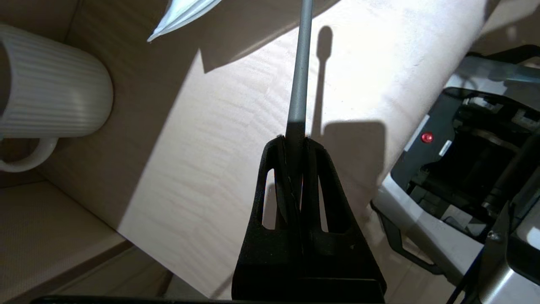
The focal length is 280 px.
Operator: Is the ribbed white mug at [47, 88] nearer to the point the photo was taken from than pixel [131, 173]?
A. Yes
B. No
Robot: A
